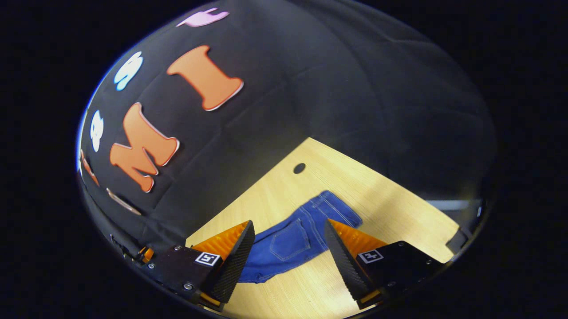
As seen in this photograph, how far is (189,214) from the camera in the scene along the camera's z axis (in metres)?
0.463

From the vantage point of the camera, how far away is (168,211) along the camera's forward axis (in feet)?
1.372

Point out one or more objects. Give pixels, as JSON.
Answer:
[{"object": "jeans", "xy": [293, 241]}, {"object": "tabletop", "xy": [377, 195]}]

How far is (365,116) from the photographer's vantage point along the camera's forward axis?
0.367m

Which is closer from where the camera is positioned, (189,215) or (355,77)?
(355,77)

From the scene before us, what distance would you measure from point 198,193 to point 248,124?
33.4 centimetres

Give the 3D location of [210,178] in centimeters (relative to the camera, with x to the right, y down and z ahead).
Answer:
(-25.3, 5.9, 43.3)

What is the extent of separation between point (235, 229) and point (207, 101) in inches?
15.11

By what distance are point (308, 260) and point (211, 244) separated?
206 millimetres

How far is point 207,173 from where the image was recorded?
42.1 centimetres

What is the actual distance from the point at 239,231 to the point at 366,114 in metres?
0.452

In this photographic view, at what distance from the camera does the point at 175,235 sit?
48.2 cm

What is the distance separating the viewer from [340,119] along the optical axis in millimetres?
409

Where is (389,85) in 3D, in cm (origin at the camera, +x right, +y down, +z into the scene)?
(30.2, -25.4, 26.6)

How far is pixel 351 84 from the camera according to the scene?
0.310 metres

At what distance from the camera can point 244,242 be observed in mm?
99

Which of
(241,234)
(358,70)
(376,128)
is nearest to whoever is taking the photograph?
(241,234)

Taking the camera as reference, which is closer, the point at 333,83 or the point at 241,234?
the point at 241,234
